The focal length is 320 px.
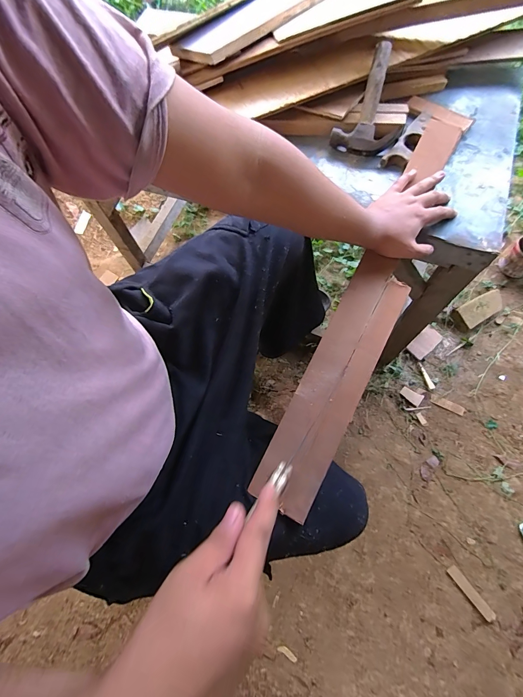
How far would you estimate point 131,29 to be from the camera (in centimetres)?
24.8

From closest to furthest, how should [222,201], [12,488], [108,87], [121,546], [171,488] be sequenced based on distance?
[12,488] < [108,87] < [222,201] < [121,546] < [171,488]

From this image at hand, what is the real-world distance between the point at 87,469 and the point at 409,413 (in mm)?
945

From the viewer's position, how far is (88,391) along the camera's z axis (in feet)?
0.919

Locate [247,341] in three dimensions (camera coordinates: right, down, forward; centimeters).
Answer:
(-2.3, -1.1, 54.2)

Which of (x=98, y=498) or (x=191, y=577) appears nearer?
(x=191, y=577)

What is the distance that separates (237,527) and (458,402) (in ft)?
3.159

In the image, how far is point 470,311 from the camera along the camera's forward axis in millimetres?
1055

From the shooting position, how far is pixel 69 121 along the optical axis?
0.743 feet

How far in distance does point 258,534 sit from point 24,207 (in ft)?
0.940

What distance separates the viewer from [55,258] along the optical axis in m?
0.239

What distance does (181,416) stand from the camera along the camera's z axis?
0.499m

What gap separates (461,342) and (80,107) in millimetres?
1142

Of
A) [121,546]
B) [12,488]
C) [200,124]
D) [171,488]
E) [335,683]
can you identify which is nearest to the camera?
[12,488]

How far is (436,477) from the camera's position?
920 millimetres

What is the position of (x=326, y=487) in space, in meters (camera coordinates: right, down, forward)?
(0.104, 0.223, 0.517)

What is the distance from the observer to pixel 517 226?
1.159 meters

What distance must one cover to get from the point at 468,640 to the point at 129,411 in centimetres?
101.3

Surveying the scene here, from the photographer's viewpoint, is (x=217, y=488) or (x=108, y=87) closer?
(x=108, y=87)

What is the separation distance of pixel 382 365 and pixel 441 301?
1.298ft

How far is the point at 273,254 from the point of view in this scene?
0.554 m

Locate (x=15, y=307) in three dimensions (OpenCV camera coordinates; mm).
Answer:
(-157, -27, 206)
